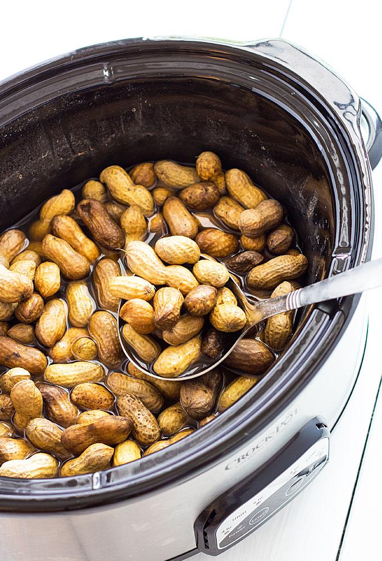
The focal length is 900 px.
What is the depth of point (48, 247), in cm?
58.0
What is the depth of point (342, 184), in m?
0.477
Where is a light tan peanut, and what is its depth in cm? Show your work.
Position in the image: (96, 433)
Opposite edges: (61, 442), (132, 424)
Size in pixels = sqrt((132 - 61)**2 + (442 - 424)**2) = 73 px
Real size ~ 4.0 cm
Depth = focal length * real size / size in pixels = 900 * 4.0 / 73 = 49.3 cm
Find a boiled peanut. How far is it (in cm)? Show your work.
Position in the image: (277, 271)
Opposite edges: (247, 283), (307, 260)
Size in pixels = sqrt((307 - 247)**2 + (283 - 260)**2) = 64 px
Real size ~ 4.0 cm
Depth = focal length * real size / size in pixels = 900 * 4.0 / 64 = 56.2 cm
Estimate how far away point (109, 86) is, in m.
0.553
